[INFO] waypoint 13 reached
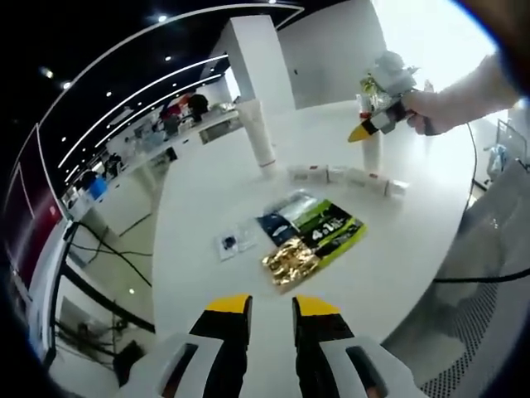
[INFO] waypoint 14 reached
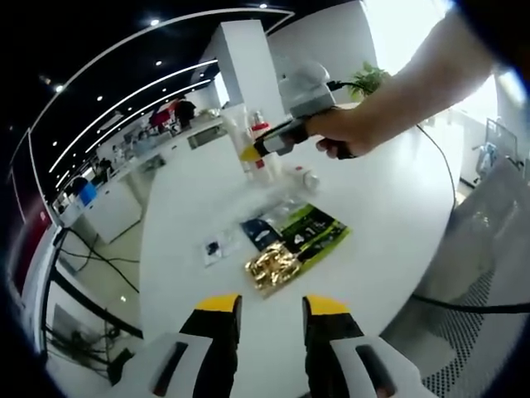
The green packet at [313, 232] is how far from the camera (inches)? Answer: 9.7 inches
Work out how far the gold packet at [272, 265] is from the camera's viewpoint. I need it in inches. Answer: 8.7 inches
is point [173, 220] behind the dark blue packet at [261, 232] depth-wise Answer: yes
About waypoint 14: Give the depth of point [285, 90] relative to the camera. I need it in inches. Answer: 7.5 inches
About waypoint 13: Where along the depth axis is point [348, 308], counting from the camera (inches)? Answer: 6.3 inches
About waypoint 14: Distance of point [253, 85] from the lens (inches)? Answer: 83.0 inches
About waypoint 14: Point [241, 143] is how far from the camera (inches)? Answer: 13.3 inches
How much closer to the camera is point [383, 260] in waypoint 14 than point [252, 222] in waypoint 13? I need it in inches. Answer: 4.6 inches
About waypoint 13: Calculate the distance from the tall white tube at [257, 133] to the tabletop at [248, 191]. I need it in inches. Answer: 5.2 inches
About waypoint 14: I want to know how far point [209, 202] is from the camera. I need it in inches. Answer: 15.4 inches
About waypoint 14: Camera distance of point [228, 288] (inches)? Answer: 8.4 inches
